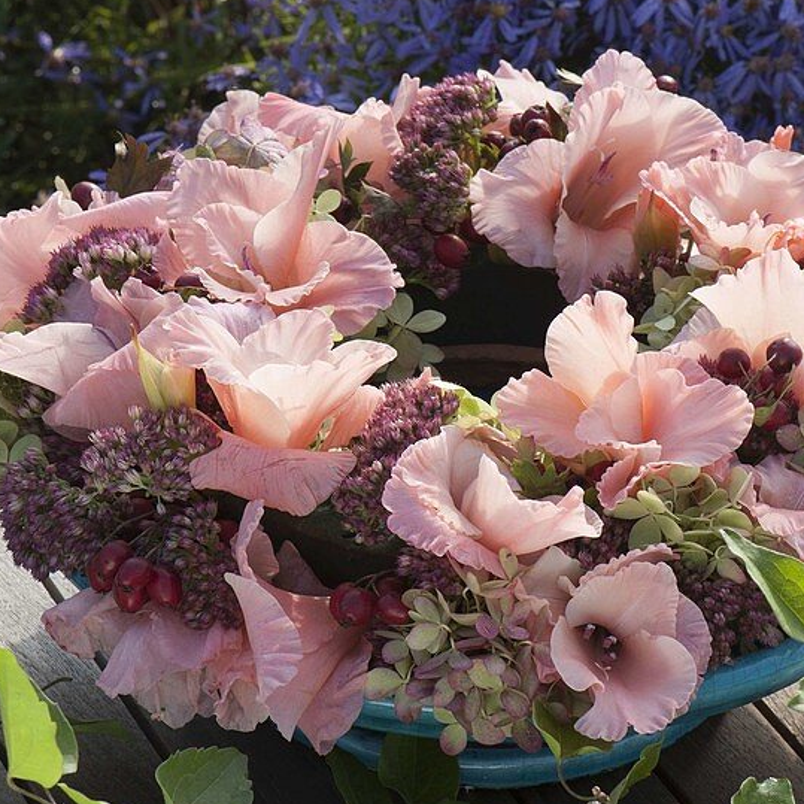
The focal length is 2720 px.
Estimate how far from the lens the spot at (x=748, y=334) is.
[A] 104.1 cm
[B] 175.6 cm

[A] 104.1 cm

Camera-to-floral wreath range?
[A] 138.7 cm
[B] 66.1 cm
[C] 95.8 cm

[C] 95.8 cm

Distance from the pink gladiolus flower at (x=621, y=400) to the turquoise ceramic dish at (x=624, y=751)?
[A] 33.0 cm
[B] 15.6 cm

[B] 15.6 cm

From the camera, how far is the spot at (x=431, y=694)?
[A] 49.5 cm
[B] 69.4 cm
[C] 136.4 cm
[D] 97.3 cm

[D] 97.3 cm

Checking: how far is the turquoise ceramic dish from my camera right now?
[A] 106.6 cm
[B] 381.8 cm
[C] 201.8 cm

[A] 106.6 cm

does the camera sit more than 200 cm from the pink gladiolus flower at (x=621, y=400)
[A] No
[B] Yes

[A] No

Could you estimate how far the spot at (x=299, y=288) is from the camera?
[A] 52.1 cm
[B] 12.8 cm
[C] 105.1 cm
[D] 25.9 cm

[C] 105.1 cm

